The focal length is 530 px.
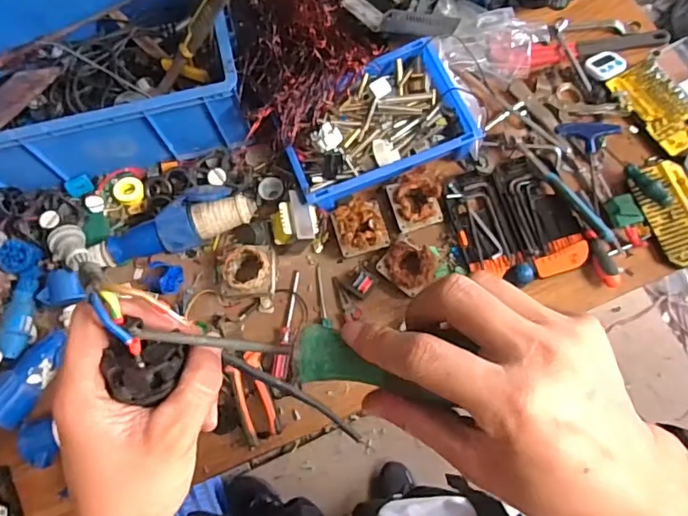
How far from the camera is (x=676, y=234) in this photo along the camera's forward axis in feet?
2.90

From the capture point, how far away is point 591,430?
204 millimetres

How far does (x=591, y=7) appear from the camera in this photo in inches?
41.53

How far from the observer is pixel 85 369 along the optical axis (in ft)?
0.89

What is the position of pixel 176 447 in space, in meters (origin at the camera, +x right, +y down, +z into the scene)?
(-0.078, 0.088, 0.264)

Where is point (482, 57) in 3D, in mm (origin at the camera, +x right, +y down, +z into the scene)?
(271, -393, 988)

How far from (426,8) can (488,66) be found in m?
0.16

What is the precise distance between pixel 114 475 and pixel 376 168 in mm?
673

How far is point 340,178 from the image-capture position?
0.86 metres

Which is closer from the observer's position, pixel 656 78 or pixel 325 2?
pixel 325 2

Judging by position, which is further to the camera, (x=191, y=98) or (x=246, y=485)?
(x=246, y=485)

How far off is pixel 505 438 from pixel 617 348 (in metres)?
1.57

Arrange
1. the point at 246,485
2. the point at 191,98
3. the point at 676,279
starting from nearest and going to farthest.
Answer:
the point at 191,98
the point at 246,485
the point at 676,279

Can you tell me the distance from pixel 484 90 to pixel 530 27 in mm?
162

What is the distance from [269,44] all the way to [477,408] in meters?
0.75

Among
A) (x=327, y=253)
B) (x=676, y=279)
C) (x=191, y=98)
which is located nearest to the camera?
(x=191, y=98)

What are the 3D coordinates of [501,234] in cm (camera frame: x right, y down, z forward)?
(27.0, -4.1, 88.8)

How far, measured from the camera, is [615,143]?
0.98m

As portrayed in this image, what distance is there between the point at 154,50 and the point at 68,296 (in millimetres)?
461

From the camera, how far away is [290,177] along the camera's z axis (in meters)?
0.93

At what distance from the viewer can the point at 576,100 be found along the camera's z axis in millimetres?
972

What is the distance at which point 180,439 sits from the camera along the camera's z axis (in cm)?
26.5

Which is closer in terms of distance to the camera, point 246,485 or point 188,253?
point 188,253
